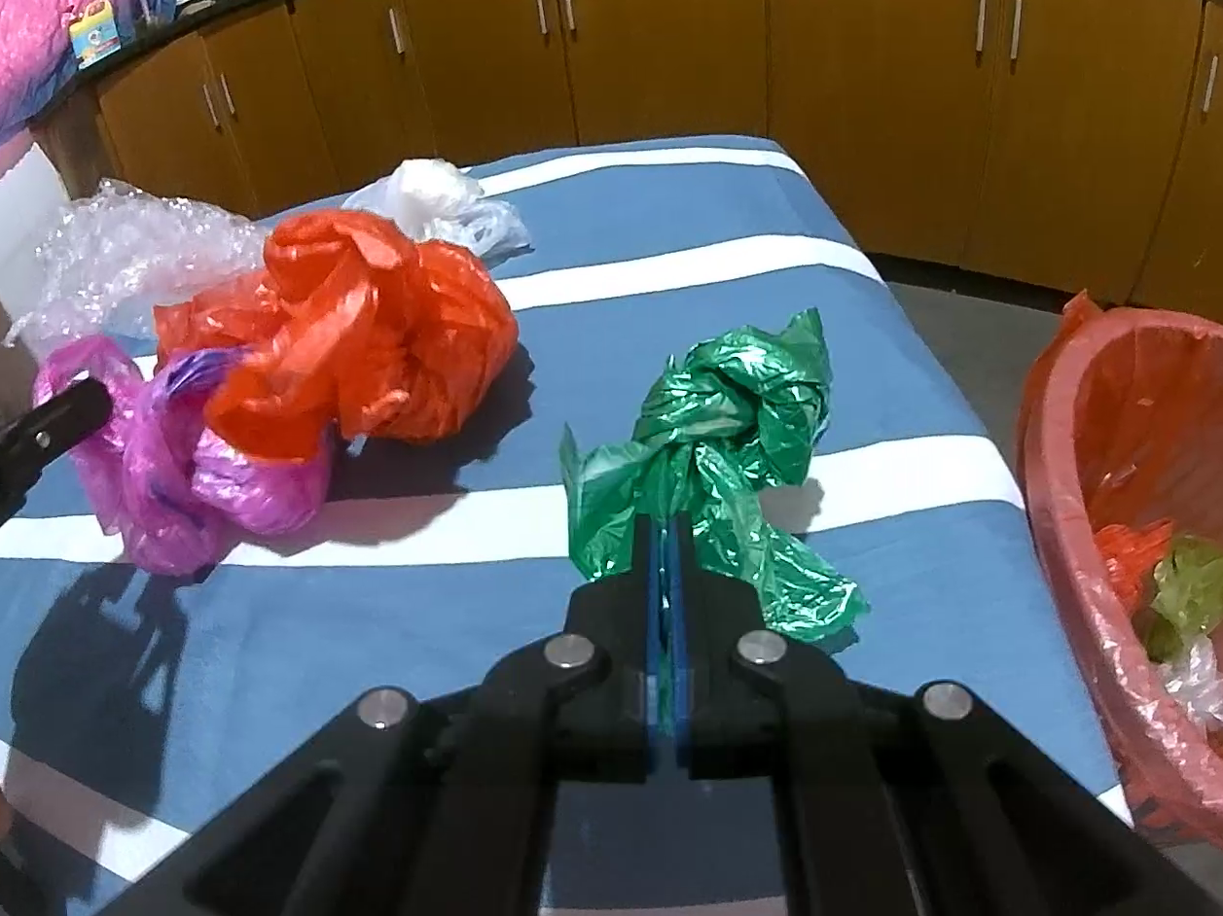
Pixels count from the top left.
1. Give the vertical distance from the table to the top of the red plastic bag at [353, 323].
Measured up from the table, the highest point of the red plastic bag at [353, 323] is at 9.1 cm.
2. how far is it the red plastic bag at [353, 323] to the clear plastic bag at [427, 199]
The distance from the red plastic bag at [353, 323] to the clear plastic bag at [427, 199] is 16.4 cm.
